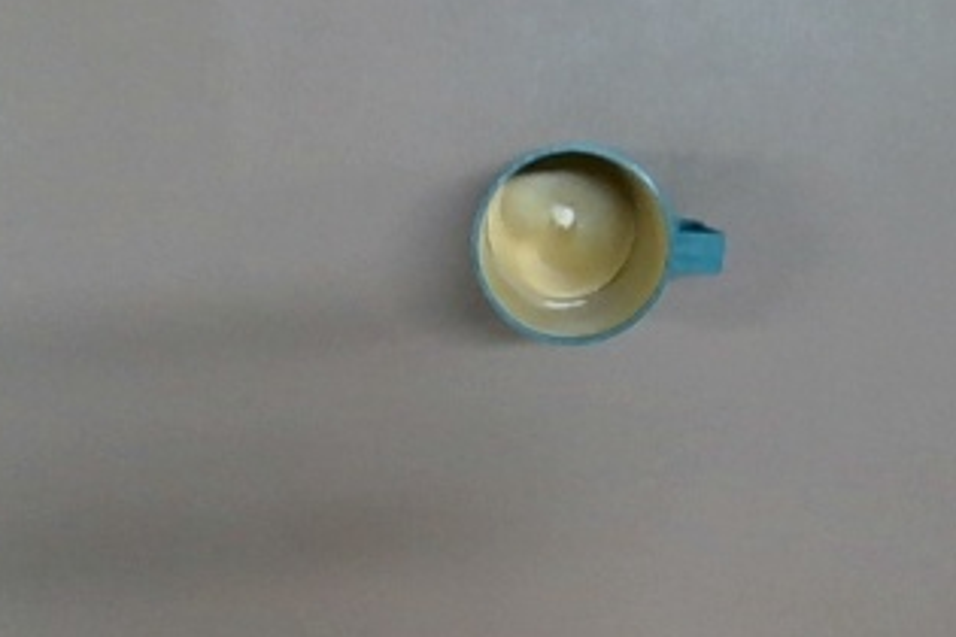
1. Which vertical edge of the picture, left or right, is furthest from the handle?
Left
2. Should a person facing the camera turn left to look at the handle?
Yes
